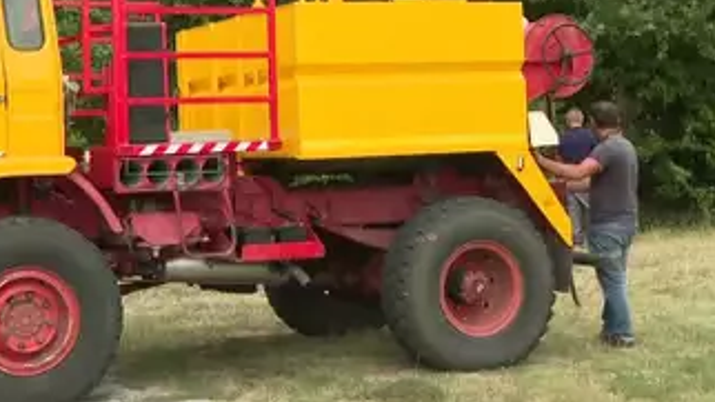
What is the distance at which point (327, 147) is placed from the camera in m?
8.04

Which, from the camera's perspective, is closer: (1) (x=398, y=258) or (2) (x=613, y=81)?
(1) (x=398, y=258)

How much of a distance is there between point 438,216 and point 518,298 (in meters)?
0.76

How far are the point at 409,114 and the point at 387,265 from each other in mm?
990

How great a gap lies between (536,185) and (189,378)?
2.60 m

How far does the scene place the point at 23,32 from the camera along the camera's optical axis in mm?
7427

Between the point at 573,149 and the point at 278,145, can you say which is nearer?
the point at 278,145

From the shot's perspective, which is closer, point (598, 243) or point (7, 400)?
point (7, 400)

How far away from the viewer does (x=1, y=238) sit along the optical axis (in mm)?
7203

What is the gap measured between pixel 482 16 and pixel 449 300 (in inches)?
73.0

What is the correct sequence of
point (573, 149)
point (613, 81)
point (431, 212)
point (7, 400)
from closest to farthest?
point (7, 400), point (431, 212), point (573, 149), point (613, 81)

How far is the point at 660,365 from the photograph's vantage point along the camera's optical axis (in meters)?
8.48

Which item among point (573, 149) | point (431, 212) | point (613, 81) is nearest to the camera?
point (431, 212)

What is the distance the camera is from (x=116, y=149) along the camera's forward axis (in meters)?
7.75

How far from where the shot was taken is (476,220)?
8540 mm

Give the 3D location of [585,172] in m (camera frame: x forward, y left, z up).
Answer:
(9.08, -1.53, 0.20)

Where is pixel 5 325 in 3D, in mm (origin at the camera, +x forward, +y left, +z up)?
(7228, 1947, -691)

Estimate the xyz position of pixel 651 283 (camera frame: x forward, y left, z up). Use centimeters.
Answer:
(1257, -272, -76)

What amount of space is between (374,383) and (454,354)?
2.00 ft

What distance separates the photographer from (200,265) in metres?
8.21

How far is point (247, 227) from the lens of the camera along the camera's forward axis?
837cm

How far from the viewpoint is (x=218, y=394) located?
7.92 metres

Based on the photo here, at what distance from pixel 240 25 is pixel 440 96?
1.37m
